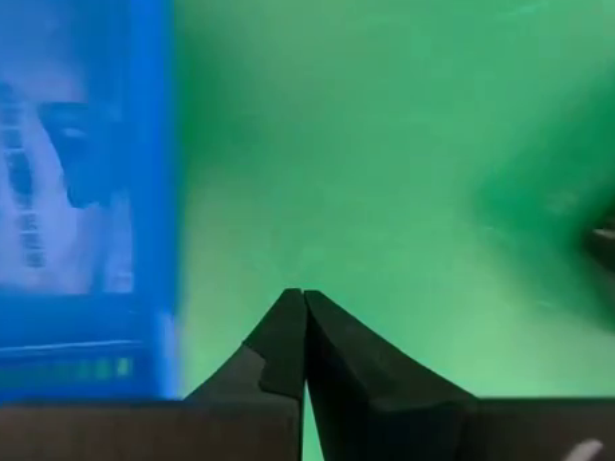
the surface at x=528, y=349 vs the surface at x=219, y=438 nearer camera = the surface at x=219, y=438
the surface at x=373, y=370 vs the surface at x=582, y=231 nearer camera = the surface at x=373, y=370
the surface at x=503, y=414 vs the surface at x=437, y=335 nearer camera = the surface at x=503, y=414
3D distance between the surface at x=503, y=414 and the surface at x=219, y=438 = 2.3 centimeters
